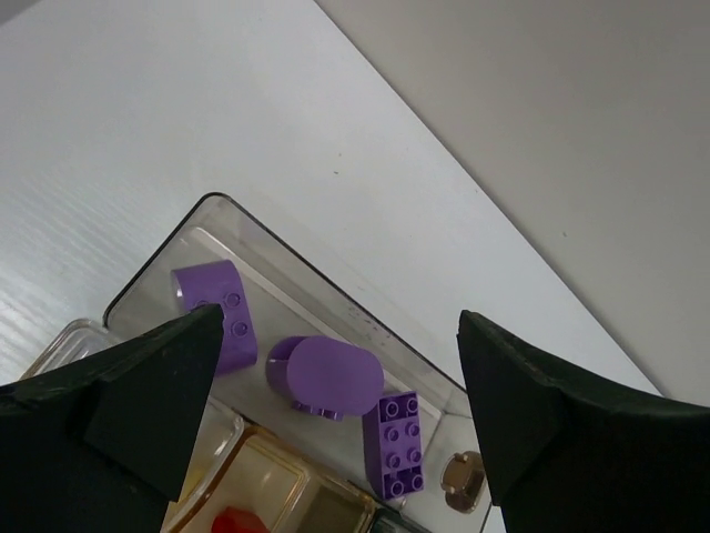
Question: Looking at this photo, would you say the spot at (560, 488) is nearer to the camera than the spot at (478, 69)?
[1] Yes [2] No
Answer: 1

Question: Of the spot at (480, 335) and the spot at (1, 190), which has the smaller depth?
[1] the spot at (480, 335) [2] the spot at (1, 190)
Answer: 1

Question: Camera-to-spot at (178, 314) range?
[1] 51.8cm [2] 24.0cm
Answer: 2

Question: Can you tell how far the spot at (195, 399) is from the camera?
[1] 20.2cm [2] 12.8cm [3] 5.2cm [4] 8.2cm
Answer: 2

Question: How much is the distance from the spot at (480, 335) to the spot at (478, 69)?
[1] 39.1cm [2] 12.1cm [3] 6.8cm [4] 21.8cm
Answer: 4

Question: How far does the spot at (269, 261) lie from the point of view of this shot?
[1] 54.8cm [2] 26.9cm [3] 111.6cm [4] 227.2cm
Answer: 2

